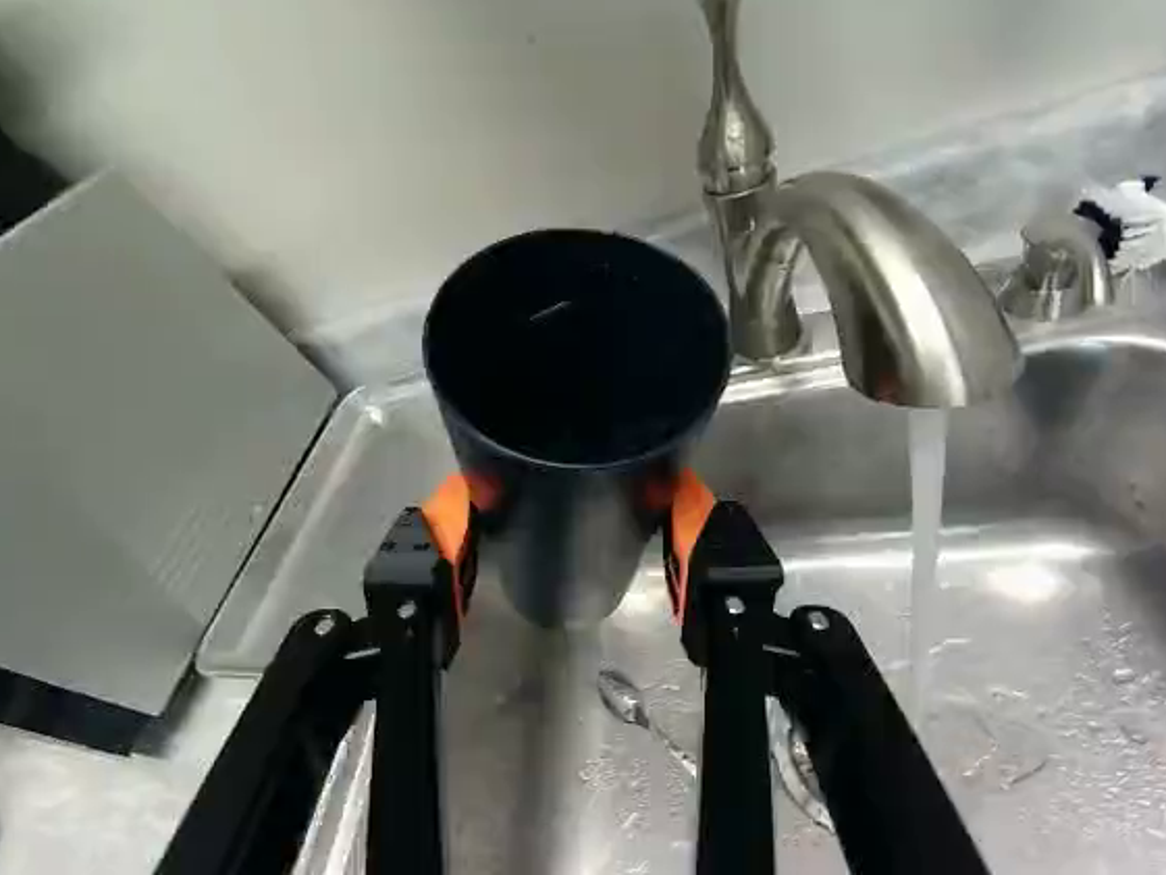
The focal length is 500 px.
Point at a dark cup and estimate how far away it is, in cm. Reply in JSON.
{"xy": [576, 350], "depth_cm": 14.5}
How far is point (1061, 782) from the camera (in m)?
0.34
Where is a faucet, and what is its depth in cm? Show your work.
Pixel: (1061, 281)
Opposite edges: (1056, 213), (1056, 319)
Size in the image = 319 - 213 = 106 px
True size: about 7.3 cm
Depth = focal length * true size / size in the image = 500 * 7.3 / 106 = 34.4 cm
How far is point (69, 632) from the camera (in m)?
0.34
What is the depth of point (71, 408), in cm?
36.0
